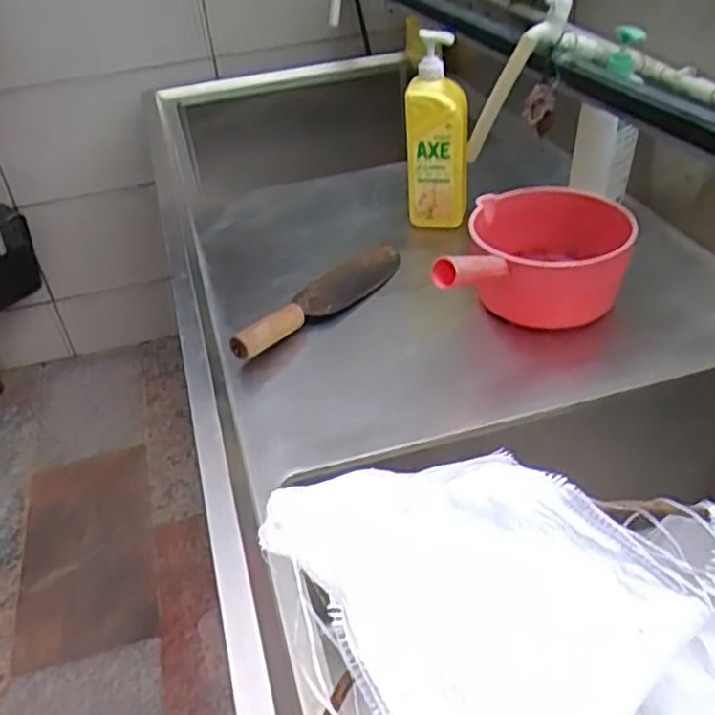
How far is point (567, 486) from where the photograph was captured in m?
0.482

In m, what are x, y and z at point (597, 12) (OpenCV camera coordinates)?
(0.447, -0.641, 1.362)

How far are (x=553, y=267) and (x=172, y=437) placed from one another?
4.408 feet

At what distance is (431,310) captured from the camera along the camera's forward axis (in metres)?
1.001

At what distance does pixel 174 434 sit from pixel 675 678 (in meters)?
1.691

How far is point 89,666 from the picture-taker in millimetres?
1437

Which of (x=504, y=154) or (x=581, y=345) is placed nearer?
(x=581, y=345)

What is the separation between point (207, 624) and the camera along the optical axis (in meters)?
1.502

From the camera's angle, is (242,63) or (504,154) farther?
(242,63)

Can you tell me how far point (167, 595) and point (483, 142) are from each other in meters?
1.112

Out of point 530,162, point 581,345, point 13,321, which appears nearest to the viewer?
point 581,345

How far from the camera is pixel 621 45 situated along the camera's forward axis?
1.051 meters

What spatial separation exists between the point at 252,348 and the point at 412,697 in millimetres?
576

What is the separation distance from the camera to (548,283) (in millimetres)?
899

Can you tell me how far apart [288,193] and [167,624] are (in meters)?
0.909

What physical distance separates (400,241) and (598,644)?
833 millimetres

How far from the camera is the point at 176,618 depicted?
1.517m

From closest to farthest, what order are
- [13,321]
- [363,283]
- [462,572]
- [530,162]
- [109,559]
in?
1. [462,572]
2. [363,283]
3. [530,162]
4. [109,559]
5. [13,321]

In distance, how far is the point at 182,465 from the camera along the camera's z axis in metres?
1.850

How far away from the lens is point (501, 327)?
97.1 centimetres

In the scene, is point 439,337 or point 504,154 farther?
point 504,154

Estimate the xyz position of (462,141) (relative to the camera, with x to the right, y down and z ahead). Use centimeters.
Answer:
(15.7, -32.3, 109.6)

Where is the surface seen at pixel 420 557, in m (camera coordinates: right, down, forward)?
(0.040, 0.127, 0.465)
